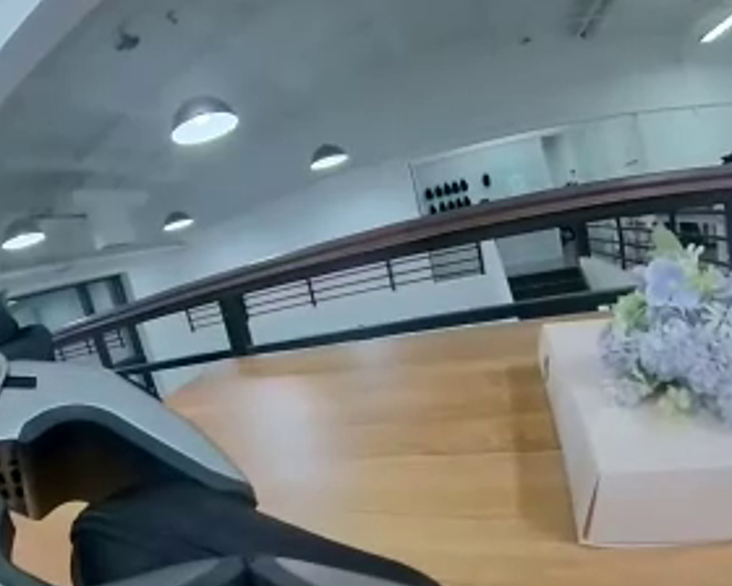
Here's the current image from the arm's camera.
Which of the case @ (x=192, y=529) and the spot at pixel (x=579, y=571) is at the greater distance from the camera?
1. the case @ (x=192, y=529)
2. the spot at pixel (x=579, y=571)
2
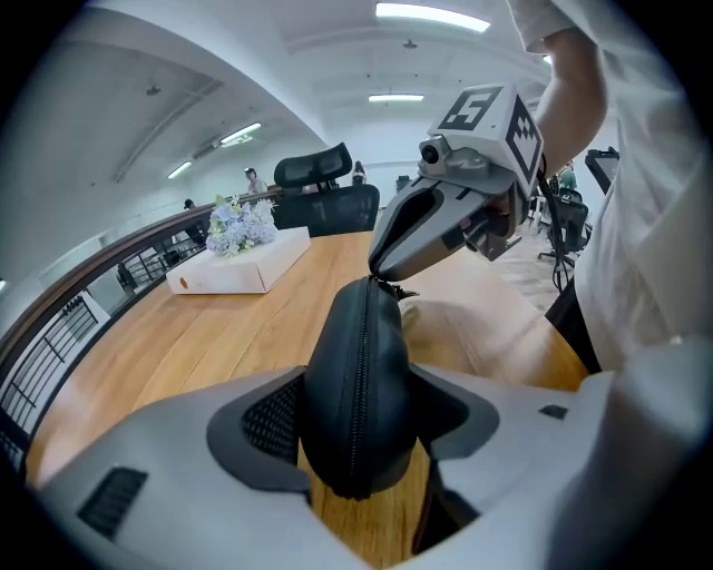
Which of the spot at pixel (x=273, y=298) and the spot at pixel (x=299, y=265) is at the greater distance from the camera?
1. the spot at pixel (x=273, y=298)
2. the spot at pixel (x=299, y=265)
2
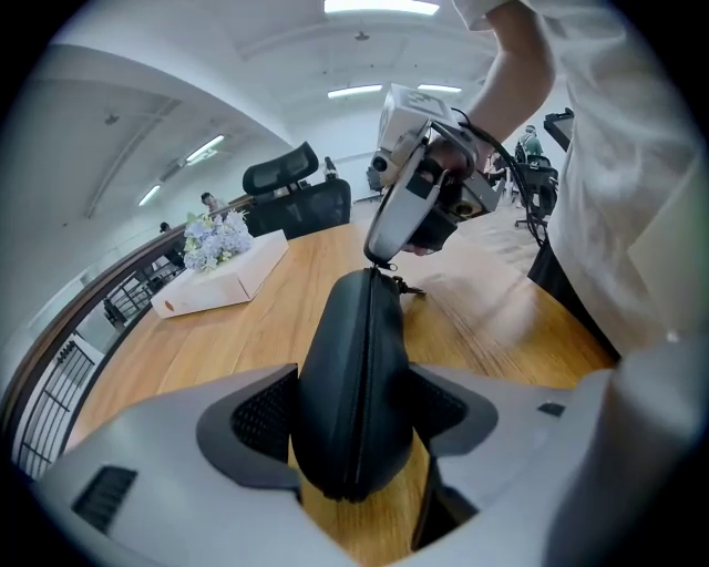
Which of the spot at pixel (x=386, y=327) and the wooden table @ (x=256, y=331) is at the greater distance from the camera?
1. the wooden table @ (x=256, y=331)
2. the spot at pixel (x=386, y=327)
1
